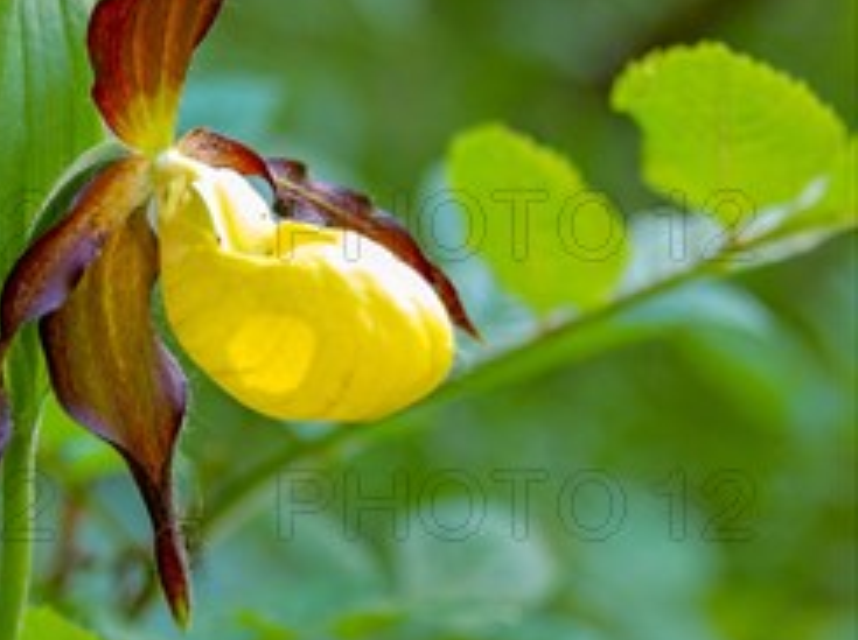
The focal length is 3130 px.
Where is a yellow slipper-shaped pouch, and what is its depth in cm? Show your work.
Pixel: (292, 302)
Endpoints: (155, 204), (432, 389)
Size in the image = √((432 − 155)² + (389 − 204)²) = 333 px
Physical size ≈ 3.2 cm
Distance = focal length × physical size ÷ size in the image = 3130 × 3.2 ÷ 333 = 30.1 cm
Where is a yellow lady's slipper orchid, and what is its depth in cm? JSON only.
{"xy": [201, 232], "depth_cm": 30.6}
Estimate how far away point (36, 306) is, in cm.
29.5
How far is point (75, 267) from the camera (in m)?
0.300
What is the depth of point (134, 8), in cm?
30.0
